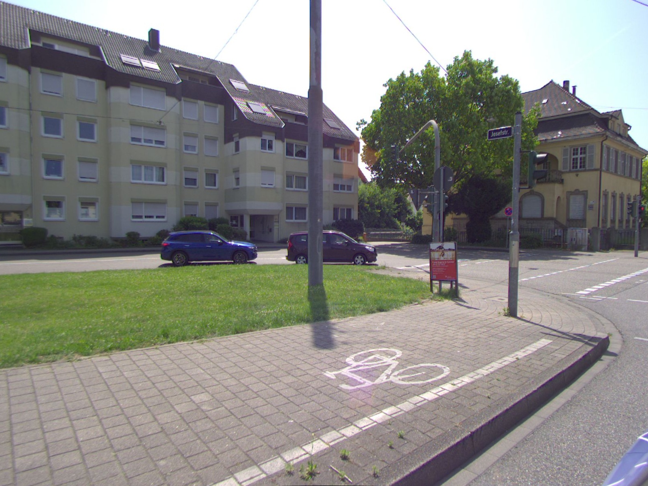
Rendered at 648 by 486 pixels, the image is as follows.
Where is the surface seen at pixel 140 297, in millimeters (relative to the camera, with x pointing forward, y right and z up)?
(9259, -4184, -1196)

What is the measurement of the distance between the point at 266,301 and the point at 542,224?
32868 mm

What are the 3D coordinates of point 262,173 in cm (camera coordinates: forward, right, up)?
(3223, -493, 536)

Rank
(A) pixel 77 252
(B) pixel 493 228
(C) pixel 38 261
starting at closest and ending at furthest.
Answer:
(C) pixel 38 261 → (A) pixel 77 252 → (B) pixel 493 228

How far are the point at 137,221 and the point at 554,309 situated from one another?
2850 cm

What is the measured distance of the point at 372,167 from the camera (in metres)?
30.6

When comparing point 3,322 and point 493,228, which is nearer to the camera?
point 3,322

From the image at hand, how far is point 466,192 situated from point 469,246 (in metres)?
4.52

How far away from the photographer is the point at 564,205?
34.1 metres

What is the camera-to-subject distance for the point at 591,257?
69.3 ft

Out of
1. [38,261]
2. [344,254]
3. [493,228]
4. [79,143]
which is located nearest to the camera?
[344,254]

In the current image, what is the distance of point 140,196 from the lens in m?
29.7

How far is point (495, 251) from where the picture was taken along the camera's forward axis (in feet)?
84.8

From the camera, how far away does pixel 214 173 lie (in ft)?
121

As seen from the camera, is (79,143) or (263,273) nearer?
(263,273)

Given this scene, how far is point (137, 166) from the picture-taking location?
1176 inches

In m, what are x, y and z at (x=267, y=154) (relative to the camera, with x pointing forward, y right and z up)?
(32.31, -4.54, 6.83)

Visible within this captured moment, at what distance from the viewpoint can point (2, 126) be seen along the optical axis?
24813 mm

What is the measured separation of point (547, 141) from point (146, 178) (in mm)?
33319

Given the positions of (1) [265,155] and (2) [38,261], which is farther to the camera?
(1) [265,155]

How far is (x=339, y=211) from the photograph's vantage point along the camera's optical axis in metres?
37.5

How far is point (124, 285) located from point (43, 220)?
2090 cm

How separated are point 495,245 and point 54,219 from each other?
1225 inches
